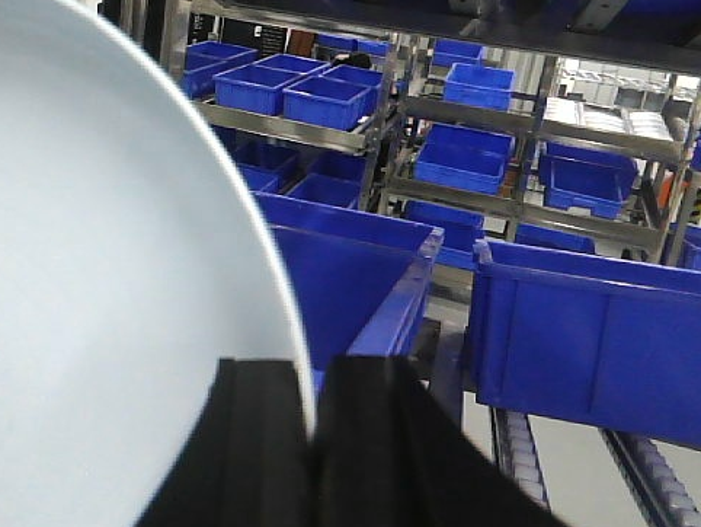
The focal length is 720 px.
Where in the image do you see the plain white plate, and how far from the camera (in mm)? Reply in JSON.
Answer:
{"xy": [16, 307], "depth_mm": 166}

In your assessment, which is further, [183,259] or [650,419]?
[650,419]

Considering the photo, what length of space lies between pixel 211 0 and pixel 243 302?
1.014 m

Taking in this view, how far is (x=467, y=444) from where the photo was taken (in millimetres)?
95

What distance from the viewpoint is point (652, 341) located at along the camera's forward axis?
0.849m

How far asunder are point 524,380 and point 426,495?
0.835m

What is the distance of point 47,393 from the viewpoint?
16.6 cm

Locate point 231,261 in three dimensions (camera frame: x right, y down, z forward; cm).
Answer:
(-2.4, 0.0, 14.7)

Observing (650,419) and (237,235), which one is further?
(650,419)

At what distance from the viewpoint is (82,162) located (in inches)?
6.25

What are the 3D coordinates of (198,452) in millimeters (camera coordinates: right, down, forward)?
(-20, 24, 94)

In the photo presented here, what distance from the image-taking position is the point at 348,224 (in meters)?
1.030

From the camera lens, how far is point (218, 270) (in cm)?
15.0

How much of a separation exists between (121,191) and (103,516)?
0.072 metres

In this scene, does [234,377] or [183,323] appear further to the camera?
[183,323]

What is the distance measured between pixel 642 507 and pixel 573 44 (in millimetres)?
580

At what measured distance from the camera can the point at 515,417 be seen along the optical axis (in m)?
0.880

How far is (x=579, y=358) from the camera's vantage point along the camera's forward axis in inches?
34.20
